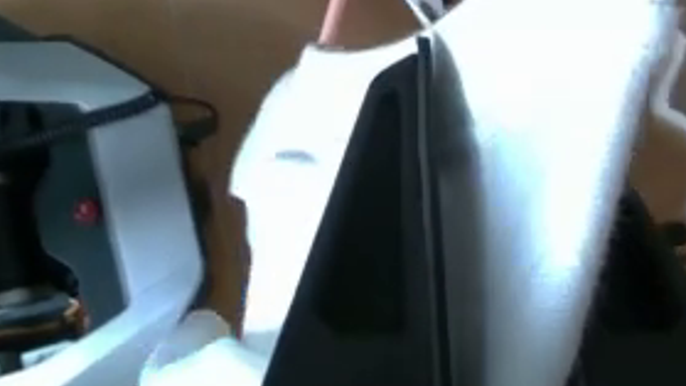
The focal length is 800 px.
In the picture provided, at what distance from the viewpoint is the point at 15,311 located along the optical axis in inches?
40.78

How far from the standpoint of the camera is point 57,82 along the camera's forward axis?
1.058 metres

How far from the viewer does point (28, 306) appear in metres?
1.040

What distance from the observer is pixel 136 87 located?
1074mm

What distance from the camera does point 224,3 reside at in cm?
126.5

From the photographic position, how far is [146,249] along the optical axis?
3.389 ft

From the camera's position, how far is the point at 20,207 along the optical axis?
1053mm

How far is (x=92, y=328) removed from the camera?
1.029 meters
